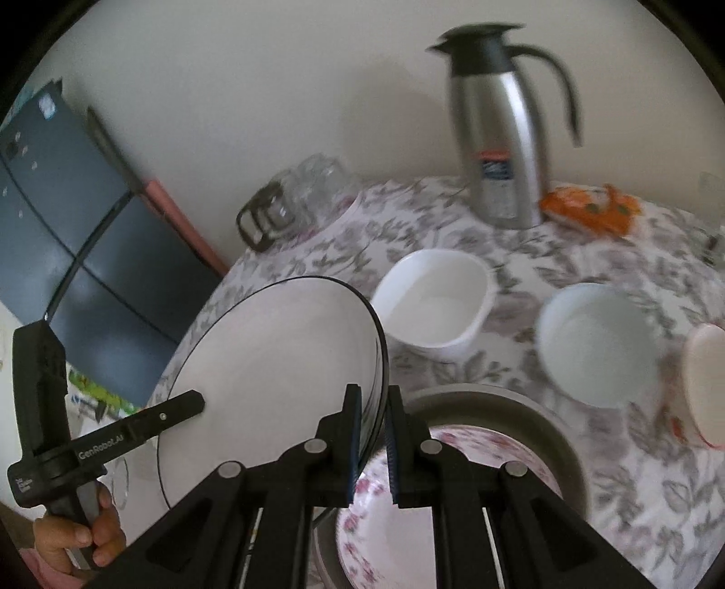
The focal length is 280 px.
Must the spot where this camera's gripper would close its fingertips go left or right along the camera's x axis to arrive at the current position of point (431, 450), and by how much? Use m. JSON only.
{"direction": "right", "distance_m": 0.017}

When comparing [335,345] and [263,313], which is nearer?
[335,345]

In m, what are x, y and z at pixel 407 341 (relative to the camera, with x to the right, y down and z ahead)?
(0.033, 0.019, 0.233)

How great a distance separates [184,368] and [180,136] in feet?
3.261

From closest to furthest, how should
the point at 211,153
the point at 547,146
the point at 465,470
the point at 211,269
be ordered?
1. the point at 465,470
2. the point at 547,146
3. the point at 211,153
4. the point at 211,269

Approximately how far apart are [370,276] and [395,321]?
0.116m

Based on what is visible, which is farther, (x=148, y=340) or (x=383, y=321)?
(x=148, y=340)

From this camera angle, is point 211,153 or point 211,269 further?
point 211,269

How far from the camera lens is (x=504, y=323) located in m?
0.269

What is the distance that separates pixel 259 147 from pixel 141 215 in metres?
0.832

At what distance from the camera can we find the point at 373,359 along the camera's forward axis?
0.442 ft

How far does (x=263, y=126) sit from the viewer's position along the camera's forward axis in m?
0.554

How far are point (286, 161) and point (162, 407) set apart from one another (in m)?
0.689

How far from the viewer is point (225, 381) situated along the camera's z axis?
190 mm

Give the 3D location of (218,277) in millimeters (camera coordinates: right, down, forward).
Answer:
(-849, -236, 1404)

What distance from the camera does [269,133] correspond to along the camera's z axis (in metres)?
0.569

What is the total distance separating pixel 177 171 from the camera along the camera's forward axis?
0.863 metres

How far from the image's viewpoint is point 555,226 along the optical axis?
0.306 meters

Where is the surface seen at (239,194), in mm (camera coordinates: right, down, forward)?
(-457, -444, 843)

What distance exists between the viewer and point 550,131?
0.307m

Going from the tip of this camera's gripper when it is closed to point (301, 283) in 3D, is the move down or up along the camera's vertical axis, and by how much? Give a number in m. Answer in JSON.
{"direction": "up", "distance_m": 0.060}

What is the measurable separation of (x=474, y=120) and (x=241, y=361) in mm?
345

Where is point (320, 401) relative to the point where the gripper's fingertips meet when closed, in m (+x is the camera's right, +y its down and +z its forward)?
(-0.029, 0.011, 0.024)

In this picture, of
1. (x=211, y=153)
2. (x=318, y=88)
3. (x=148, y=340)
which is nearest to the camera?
(x=318, y=88)

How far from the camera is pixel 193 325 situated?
539 mm

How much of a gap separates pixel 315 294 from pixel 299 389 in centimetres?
6.0

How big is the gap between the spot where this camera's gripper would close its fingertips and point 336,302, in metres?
0.061
